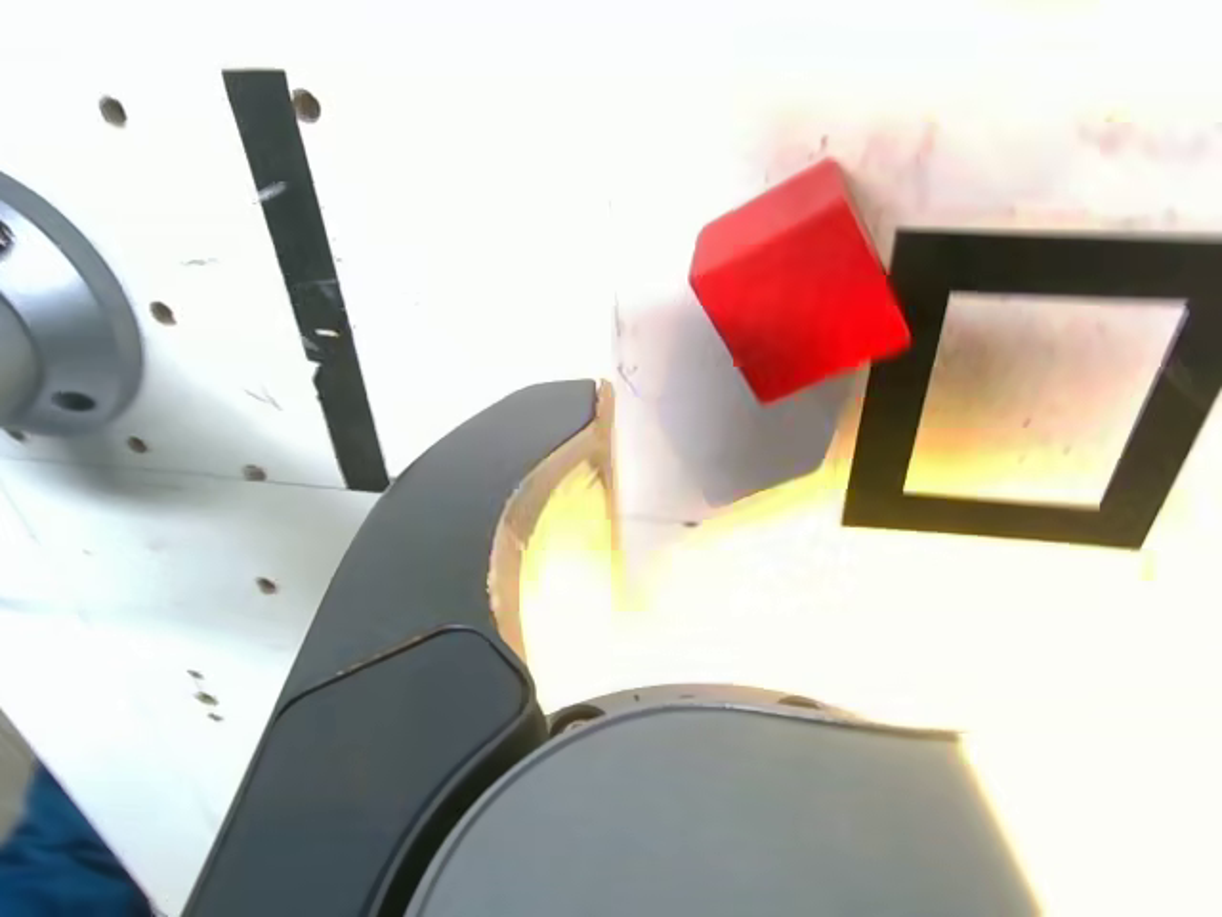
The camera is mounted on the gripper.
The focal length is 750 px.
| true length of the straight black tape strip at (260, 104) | 148 mm |
